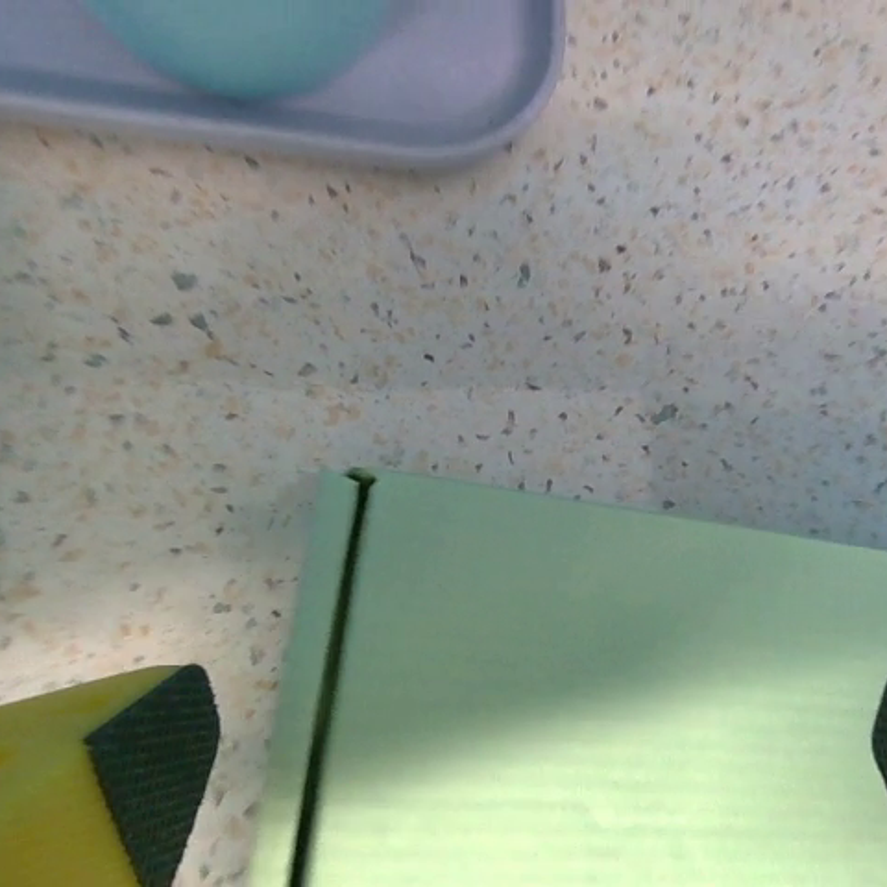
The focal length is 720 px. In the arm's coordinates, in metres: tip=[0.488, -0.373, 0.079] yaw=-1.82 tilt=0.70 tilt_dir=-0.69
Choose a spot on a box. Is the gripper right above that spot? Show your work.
Box: pixel (686, 703)
Spot straight below the gripper: (500, 678)
Error right in the picture ≈ 0.033 m
Error up in the picture ≈ -0.005 m
Picture right, in the arm's axes = (cos(yaw), sin(yaw)) = (cos(-1.82), sin(-1.82)) = (-0.247, -0.969)
Picture up, in the arm's axes = (-sin(yaw), cos(yaw)) = (0.969, -0.247)
Move = error right × picture right + error up × picture up = 0.033 × (-0.247, -0.969) + (-0.005) × (0.969, -0.247) = (-0.013, -0.031) m
Goal = tip + move = (0.488, -0.373) + (-0.013, -0.031) = (0.475, -0.404) m
Distance to move = √((-0.013)² + (-0.031)²) = 0.034 m
Lined up (within 0.02 m)? 0.034 ≥ 0.02, so no
